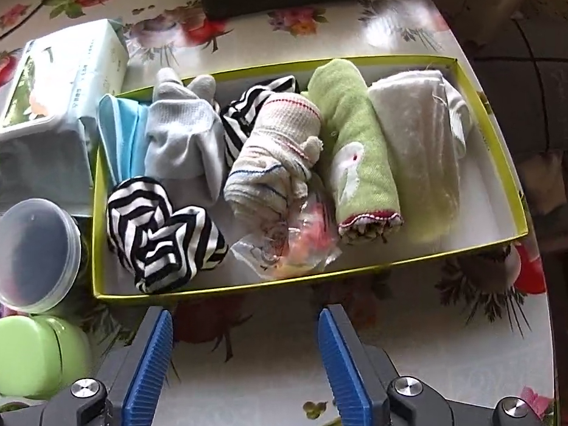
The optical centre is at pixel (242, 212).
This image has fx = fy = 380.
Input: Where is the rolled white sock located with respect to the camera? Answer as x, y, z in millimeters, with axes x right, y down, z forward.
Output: (18, -36, 204)
